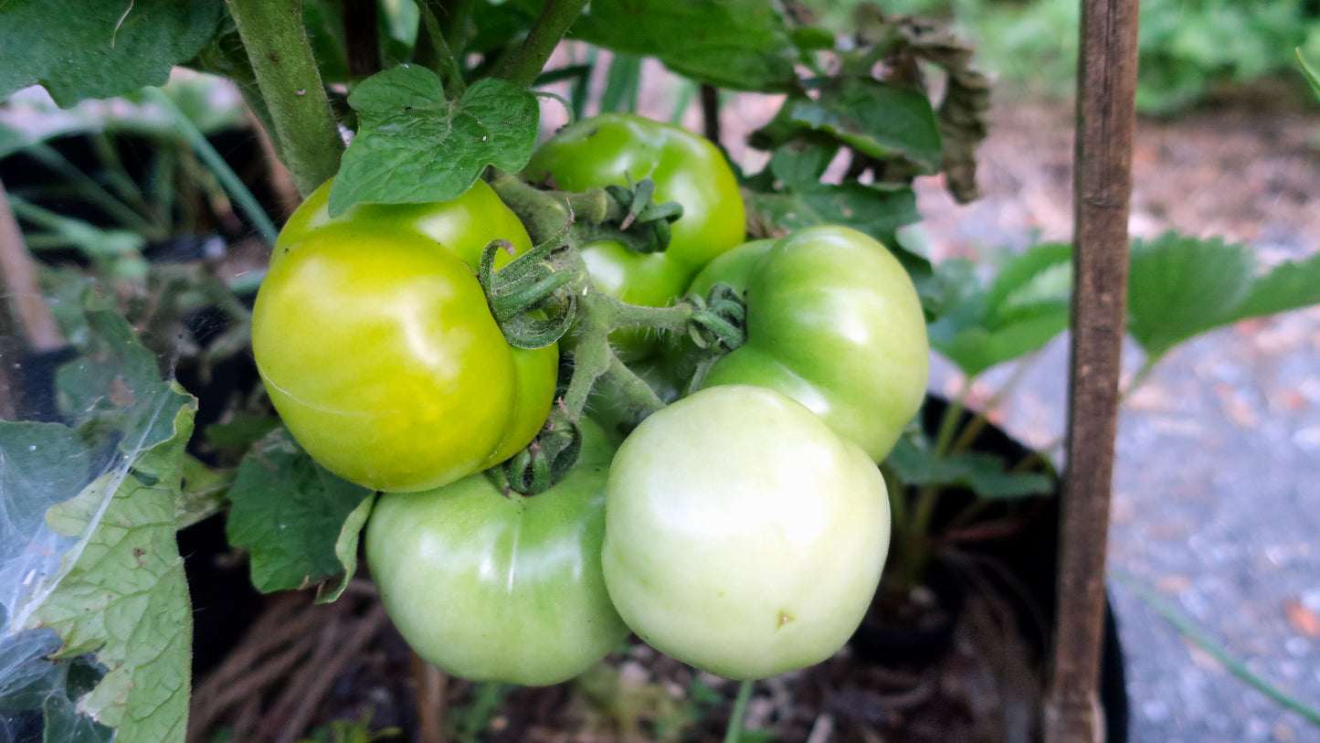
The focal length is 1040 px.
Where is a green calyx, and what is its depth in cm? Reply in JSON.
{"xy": [528, 293], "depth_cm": 22.7}
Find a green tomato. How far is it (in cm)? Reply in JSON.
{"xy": [392, 362], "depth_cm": 21.1}
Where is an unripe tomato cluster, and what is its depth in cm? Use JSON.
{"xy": [632, 511], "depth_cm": 22.3}
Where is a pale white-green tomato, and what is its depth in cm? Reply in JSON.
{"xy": [742, 534], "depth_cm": 21.4}
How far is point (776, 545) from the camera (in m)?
0.215
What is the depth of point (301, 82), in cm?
23.0
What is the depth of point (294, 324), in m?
0.209
